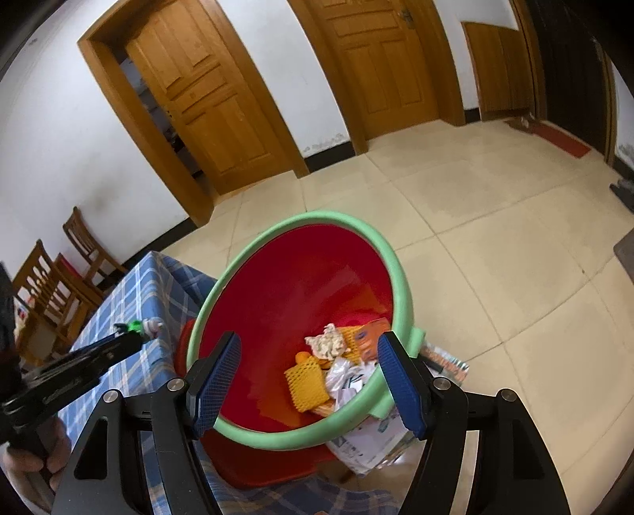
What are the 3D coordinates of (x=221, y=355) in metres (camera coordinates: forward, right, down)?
(0.094, -0.038, 0.036)

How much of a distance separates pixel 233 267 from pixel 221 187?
6.459 feet

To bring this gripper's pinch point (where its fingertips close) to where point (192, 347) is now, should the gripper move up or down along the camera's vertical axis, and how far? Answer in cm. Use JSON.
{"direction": "down", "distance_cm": 5.1}

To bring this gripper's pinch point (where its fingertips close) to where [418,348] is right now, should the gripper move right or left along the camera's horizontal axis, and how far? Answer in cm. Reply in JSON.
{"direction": "right", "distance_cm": 8.0}

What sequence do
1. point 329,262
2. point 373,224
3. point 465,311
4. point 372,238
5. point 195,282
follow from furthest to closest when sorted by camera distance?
point 373,224
point 465,311
point 195,282
point 329,262
point 372,238

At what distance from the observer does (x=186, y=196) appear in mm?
1627

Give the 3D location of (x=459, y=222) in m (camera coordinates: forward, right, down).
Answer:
(0.863, 0.608, -0.200)

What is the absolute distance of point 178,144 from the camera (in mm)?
1804

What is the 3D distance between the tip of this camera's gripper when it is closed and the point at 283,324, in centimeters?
27.2

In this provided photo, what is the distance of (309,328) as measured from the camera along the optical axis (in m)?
0.430

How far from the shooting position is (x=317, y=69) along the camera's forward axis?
1124 millimetres

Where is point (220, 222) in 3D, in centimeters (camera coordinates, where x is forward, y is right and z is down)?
(171.1, -68.1, -35.9)

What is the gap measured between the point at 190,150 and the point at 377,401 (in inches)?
87.47

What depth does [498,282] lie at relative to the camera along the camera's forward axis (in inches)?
25.15

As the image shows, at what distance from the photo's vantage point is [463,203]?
0.918 meters

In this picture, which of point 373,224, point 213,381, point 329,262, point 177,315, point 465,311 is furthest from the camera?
point 373,224

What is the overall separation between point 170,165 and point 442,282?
6.102 feet

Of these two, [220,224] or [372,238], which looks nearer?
[372,238]

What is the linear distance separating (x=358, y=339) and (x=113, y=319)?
1.419ft

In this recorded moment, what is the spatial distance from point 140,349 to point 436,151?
65.71 inches

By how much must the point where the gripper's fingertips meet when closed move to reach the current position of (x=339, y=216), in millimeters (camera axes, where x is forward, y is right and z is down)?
(117, 27, -92)

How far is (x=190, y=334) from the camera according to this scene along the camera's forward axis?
32.2 centimetres

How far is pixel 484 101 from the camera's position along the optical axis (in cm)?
122.4

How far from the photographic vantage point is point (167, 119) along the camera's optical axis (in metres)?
1.594

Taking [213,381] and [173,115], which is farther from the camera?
[173,115]

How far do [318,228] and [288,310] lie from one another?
0.531 feet

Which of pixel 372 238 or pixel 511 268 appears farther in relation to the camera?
pixel 511 268
